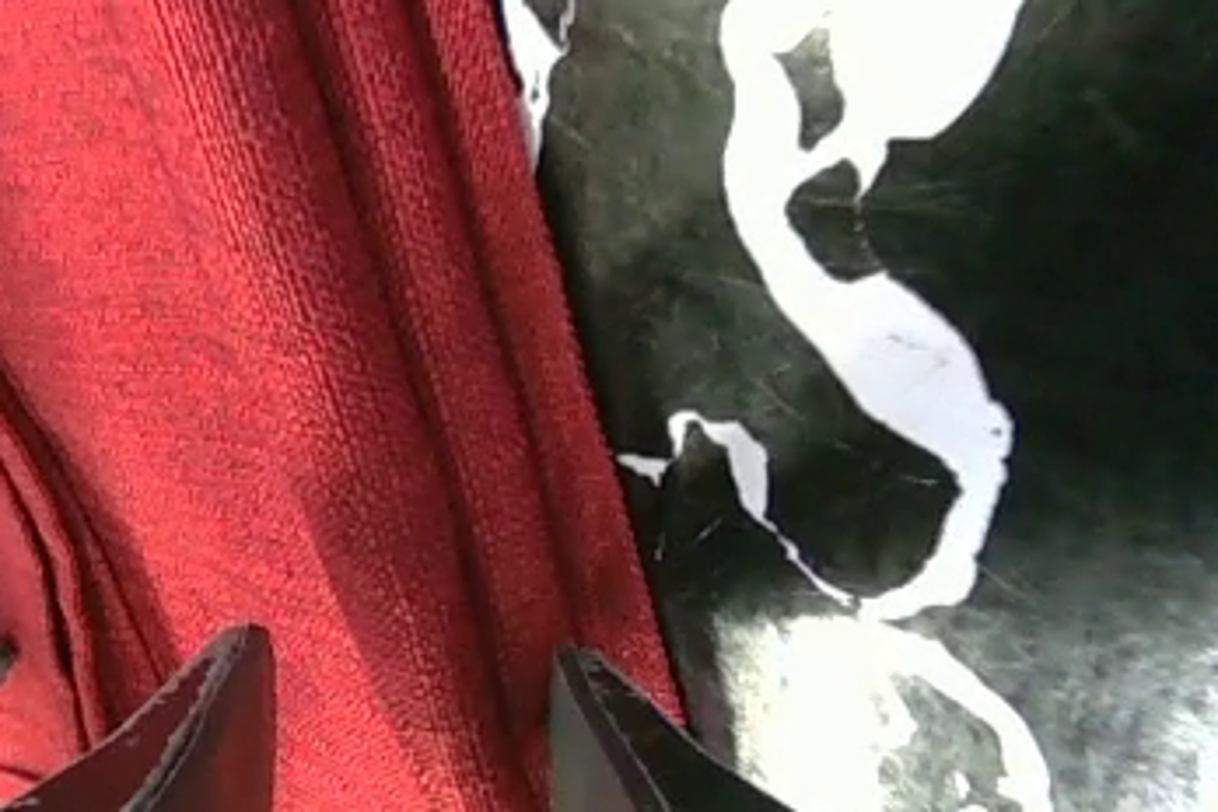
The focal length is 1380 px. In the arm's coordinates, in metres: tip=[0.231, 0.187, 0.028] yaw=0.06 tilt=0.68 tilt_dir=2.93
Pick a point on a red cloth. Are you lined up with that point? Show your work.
Red cloth: at (5, 12)
Going straight down, the gripper lands at: (399, 666)
Error right in the picture ≈ -0.061 m
Error up in the picture ≈ 0.056 m
Picture right, in the arm's axes = (cos(yaw), sin(yaw)) = (cos(0.06), sin(0.06)) = (0.998, 0.060)
Picture up, in the arm's axes = (-sin(yaw), cos(yaw)) = (-0.060, 0.998)
Move = error right * picture right + error up * picture up = -0.061 * (0.998, 0.060) + 0.056 * (-0.060, 0.998) = (-0.064, 0.052) m
Goal = tip + move = (0.231, 0.187) + (-0.064, 0.052) = (0.167, 0.239) m
Length of the move = sqrt((-0.064)^2 + 0.052^2) = 0.082 m
Lined up (within 0.02 m)? 0.082 >= 0.02, so no
